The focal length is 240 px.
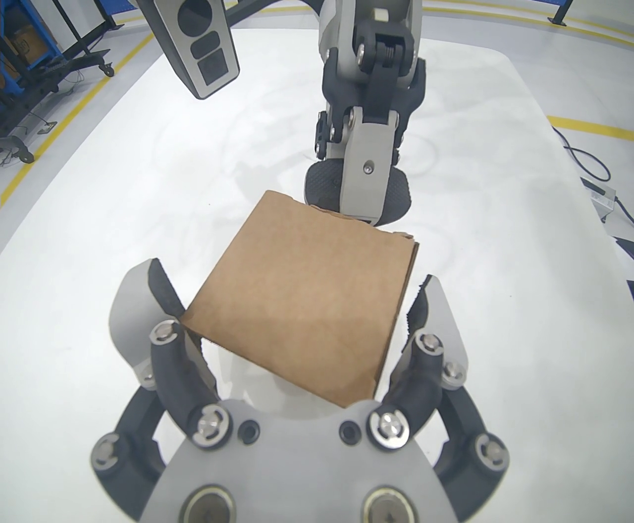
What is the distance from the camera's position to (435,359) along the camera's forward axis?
0.079 meters

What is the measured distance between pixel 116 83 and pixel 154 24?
7.932 feet

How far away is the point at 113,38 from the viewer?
7.163 feet

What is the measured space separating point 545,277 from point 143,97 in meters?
0.520

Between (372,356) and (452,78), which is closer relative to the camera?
(372,356)

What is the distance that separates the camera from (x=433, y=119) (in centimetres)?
28.2

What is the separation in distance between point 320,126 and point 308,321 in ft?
0.410

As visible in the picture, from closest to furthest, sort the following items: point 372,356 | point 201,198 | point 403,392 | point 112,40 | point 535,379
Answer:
1. point 403,392
2. point 372,356
3. point 535,379
4. point 201,198
5. point 112,40

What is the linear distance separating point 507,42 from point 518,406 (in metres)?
2.699

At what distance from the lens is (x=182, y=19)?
0.328 feet

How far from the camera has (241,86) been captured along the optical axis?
32.4cm

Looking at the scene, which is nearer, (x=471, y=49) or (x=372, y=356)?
(x=372, y=356)

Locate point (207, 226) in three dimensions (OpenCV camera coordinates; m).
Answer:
(-0.089, -0.037, 0.220)

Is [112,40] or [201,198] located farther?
[112,40]

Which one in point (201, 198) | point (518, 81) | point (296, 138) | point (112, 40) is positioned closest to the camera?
point (201, 198)

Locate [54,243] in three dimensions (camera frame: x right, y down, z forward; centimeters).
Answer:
(-24.3, -2.2, 21.7)

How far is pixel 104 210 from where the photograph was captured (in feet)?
0.764

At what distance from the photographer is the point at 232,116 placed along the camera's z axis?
0.964ft

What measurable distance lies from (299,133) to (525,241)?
0.254 metres

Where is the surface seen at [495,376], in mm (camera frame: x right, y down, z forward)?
(132, 76, 155)

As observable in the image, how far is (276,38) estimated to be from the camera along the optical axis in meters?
0.389

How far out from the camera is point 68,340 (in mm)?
174

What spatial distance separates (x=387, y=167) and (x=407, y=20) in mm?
70
